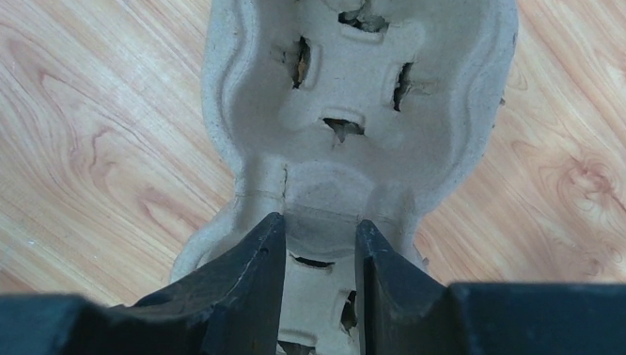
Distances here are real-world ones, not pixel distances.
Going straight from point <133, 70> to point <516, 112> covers 21.9 cm.
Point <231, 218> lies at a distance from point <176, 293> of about 7.1 cm.
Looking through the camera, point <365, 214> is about 14.6 cm away.
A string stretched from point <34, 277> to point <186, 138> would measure 12.2 cm.
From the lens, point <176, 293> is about 8.0 cm away.
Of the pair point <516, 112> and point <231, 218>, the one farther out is point <516, 112>.
